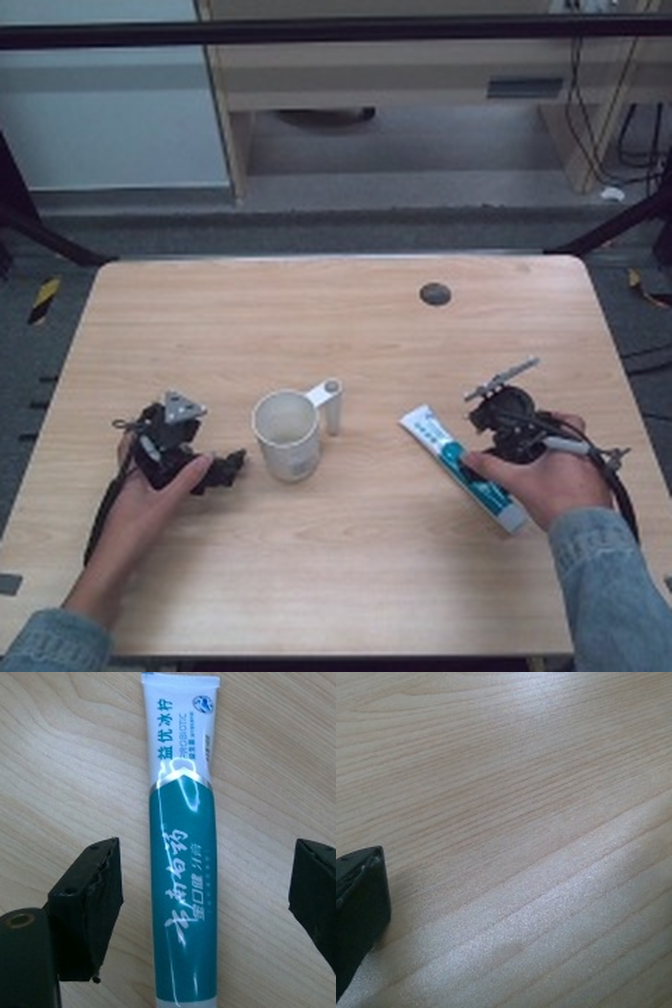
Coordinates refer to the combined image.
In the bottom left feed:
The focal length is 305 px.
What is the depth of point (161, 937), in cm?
14.3
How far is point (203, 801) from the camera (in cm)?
15.7
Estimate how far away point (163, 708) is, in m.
0.167
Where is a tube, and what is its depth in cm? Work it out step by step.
Pixel: (184, 854)
Edges: (150, 840), (216, 840)
Size in pixels = 216 - 150 = 66 px
Real size ≈ 3.4 cm
Distance = focal length × real size / size in pixels = 305 × 3.4 / 66 = 15.7 cm
